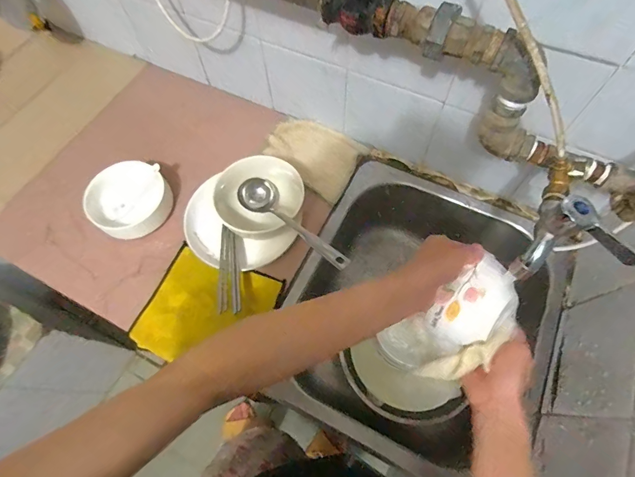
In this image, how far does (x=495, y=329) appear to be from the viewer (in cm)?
40.6

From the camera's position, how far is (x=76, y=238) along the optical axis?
599mm

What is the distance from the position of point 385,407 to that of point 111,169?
57.4 cm

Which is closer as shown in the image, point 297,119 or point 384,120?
point 384,120

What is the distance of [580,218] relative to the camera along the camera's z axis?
12.11 inches

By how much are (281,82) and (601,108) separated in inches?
18.05

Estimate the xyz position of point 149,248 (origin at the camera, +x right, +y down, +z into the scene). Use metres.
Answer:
(-0.268, 0.016, 0.572)

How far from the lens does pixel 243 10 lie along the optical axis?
1.724 feet

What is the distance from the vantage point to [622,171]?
14.41 inches

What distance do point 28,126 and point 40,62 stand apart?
142 mm

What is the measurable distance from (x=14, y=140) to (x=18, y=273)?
484 mm

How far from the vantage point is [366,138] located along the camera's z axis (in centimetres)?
62.9

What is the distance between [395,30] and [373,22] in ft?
0.078

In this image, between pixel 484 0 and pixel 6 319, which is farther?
pixel 6 319

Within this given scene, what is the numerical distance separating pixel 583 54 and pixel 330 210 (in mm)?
367

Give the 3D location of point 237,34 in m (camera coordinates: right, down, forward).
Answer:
(-0.128, -0.325, 0.573)

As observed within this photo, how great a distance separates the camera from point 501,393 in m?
0.371

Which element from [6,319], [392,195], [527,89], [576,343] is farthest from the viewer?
[6,319]

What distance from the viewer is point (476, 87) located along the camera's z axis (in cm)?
45.3

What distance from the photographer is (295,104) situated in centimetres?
65.9

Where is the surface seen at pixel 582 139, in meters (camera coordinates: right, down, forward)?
(0.322, -0.121, 0.437)

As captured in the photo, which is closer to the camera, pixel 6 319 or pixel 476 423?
pixel 476 423

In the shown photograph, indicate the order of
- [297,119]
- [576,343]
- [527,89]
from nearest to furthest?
[527,89]
[576,343]
[297,119]
